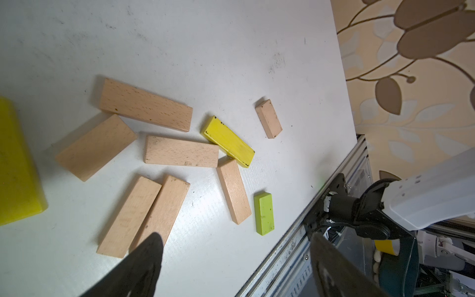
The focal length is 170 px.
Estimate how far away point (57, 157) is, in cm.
13.8
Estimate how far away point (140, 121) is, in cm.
18.3
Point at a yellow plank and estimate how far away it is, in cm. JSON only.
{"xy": [215, 131], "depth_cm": 22.4}
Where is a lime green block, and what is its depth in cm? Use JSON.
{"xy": [263, 200], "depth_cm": 27.4}
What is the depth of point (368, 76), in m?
0.49
